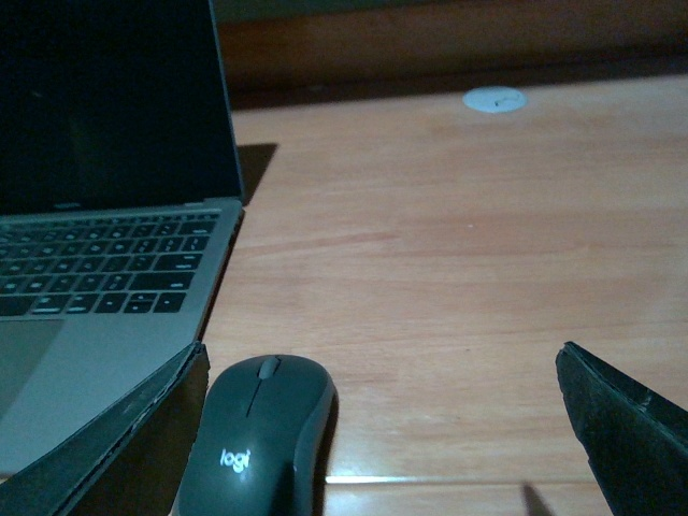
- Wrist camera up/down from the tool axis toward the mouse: Down.
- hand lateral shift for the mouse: Left 42mm.
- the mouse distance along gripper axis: 33mm.
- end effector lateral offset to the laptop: Left 217mm.
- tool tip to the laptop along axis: 253mm.
